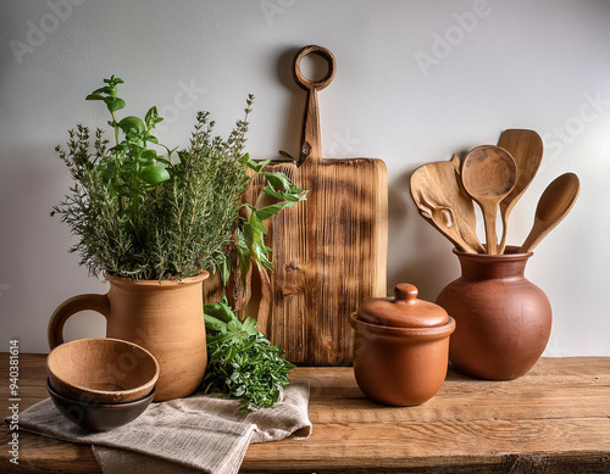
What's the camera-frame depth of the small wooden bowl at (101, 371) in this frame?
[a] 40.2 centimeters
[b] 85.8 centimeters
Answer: b
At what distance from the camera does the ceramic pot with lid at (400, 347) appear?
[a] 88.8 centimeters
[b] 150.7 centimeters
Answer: a
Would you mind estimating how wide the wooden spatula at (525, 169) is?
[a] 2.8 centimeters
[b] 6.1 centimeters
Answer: b
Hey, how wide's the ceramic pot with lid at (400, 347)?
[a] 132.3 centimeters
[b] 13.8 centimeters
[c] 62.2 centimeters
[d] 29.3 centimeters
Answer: b
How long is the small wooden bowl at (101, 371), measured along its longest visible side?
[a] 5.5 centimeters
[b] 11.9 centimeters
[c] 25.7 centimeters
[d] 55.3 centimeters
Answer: b
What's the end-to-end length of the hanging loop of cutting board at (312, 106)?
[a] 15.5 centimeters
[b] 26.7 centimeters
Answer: a
